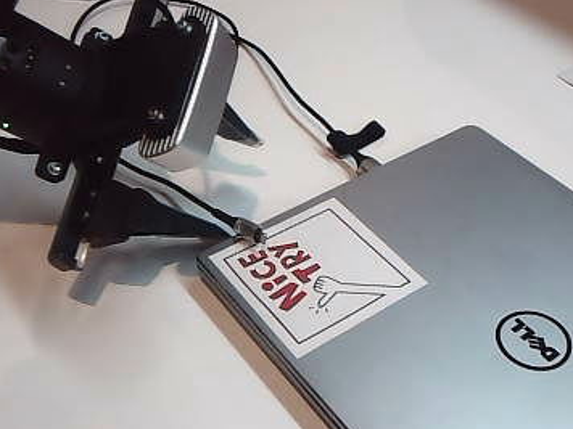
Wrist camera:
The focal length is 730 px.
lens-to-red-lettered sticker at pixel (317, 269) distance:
41.9 cm
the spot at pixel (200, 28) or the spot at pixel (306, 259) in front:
the spot at pixel (200, 28)
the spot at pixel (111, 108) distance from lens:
38.7 cm
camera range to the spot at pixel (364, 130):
54.0 cm
